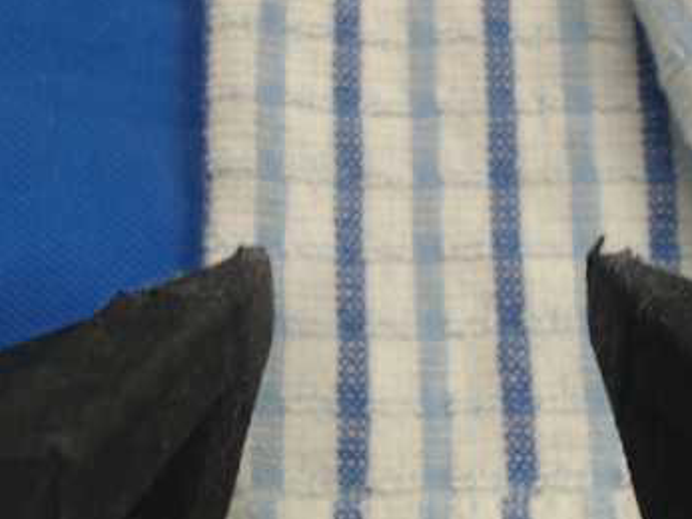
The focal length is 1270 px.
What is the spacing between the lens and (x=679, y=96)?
226mm

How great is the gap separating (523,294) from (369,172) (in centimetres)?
3.5

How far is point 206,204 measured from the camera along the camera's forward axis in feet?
0.746

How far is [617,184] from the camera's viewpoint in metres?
0.228

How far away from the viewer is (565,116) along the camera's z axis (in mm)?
231

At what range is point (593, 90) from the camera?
0.232 meters

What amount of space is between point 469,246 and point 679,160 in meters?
0.042

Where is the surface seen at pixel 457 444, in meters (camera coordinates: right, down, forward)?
(0.019, 0.031, 0.215)

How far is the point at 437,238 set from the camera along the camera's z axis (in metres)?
0.225

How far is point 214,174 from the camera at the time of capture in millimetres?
227

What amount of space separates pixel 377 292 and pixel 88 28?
72mm

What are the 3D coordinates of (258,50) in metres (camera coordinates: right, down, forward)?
(-0.016, -0.038, 0.231)

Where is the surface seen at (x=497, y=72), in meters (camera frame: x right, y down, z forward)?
(0.028, -0.035, 0.234)

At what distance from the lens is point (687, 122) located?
22.5cm

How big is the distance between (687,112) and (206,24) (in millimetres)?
89

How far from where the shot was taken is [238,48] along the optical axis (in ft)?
0.758

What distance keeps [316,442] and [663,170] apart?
0.079m

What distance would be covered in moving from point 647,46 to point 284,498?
10.5 cm
